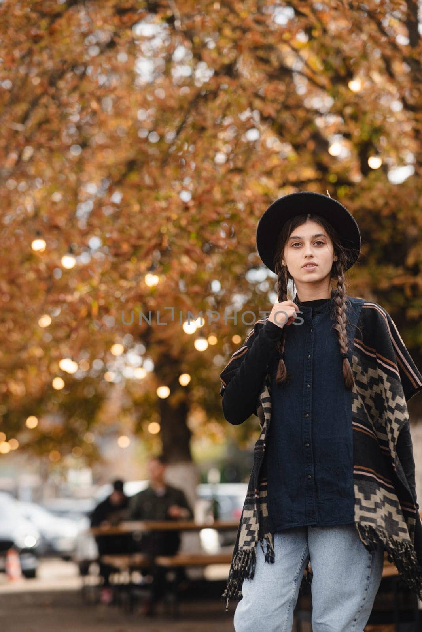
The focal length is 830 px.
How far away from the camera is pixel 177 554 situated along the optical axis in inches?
444

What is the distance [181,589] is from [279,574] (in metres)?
9.05

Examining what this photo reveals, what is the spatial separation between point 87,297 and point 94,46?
3363 mm

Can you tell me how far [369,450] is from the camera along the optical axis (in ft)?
9.09

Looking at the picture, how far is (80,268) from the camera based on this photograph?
7.31 meters

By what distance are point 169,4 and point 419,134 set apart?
2604 mm

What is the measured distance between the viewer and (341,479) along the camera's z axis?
8.95 ft

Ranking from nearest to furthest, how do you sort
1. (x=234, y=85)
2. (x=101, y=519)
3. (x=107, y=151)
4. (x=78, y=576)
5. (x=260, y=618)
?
1. (x=260, y=618)
2. (x=234, y=85)
3. (x=107, y=151)
4. (x=101, y=519)
5. (x=78, y=576)

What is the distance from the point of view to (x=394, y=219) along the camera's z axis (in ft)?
25.7

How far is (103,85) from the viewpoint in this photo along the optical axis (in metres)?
8.09

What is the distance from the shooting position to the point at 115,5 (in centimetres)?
766

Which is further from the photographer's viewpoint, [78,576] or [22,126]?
[78,576]

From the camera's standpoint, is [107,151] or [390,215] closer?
[390,215]

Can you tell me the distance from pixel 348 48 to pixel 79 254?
3097 mm

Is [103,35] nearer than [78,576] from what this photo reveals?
Yes

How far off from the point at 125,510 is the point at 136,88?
7.00 metres

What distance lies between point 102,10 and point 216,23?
1163 mm

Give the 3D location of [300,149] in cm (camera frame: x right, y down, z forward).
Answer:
(88, -165, 820)

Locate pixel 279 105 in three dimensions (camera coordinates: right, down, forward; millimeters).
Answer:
(644, -1985, 7789)

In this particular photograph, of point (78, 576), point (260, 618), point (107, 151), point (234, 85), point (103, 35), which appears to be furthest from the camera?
point (78, 576)

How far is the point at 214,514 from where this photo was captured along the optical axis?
12.2 metres

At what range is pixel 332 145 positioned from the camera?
8.12m

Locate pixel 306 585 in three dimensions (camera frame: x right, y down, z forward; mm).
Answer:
(341, 967, 2963)
